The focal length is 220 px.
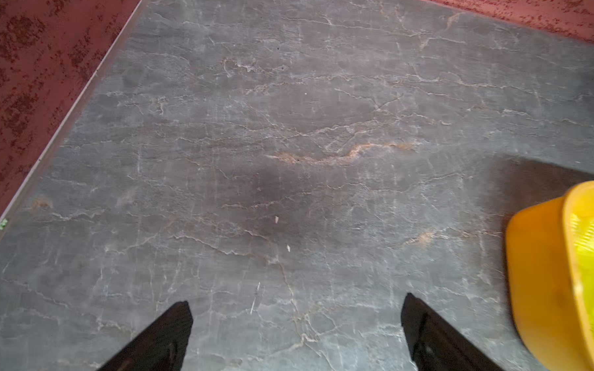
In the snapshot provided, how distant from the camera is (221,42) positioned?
28.9 centimetres

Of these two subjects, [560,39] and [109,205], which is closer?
[109,205]

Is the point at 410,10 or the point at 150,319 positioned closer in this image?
the point at 150,319

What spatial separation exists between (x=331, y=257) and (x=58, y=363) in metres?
0.238

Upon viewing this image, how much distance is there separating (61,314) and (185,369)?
0.378 feet

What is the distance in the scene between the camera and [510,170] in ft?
0.868

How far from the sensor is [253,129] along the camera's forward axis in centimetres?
25.4

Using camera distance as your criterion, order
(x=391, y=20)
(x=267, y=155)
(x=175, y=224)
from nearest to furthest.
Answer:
(x=175, y=224), (x=267, y=155), (x=391, y=20)

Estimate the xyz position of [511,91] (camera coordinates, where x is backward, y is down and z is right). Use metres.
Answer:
(-0.304, -0.121, 0.295)

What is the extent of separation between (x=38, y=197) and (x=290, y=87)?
0.280 meters

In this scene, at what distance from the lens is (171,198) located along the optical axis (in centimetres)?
22.3

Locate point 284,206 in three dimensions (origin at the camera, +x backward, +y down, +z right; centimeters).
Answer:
(-23.0, 2.1, -1.3)

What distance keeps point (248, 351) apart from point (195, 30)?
0.352 meters

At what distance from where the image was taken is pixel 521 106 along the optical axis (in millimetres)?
297

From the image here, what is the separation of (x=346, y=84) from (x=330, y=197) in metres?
0.146

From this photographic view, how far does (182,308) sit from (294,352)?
5.62 inches

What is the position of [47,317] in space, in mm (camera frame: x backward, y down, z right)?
(-185, 104, -209)

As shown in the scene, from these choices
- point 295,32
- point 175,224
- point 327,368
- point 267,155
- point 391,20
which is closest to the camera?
point 327,368

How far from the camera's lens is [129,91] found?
0.840 ft

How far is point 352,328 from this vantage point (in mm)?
200

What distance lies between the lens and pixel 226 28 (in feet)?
0.976

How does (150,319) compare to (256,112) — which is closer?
(150,319)

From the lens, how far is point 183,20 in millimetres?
296
